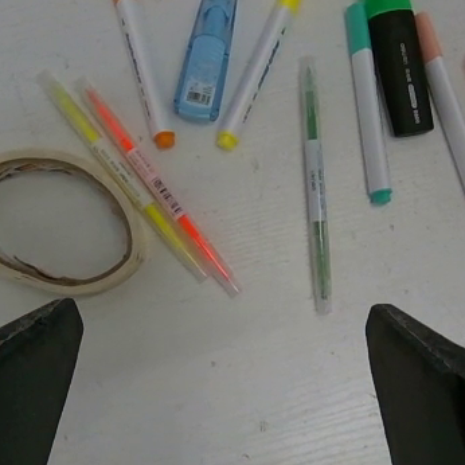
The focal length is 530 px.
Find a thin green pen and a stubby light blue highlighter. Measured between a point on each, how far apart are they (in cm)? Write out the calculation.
Thin green pen: pixel (316, 184), depth ~ 30.7 cm
Stubby light blue highlighter: pixel (206, 51), depth ~ 30.6 cm
Gap across the image ~ 10.0 cm
Depth gap = 30.7 - 30.6 = 0.1 cm
Distance = sqrt(gap across the image**2 + depth gap**2) = sqrt(10.0**2 + 0.1**2) = 10.0 cm
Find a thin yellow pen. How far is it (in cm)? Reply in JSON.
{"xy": [118, 178], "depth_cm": 30.1}
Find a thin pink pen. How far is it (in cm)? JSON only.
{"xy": [163, 194], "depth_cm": 30.1}
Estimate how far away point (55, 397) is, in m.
0.134
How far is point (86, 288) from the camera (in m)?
0.287
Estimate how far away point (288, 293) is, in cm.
30.8
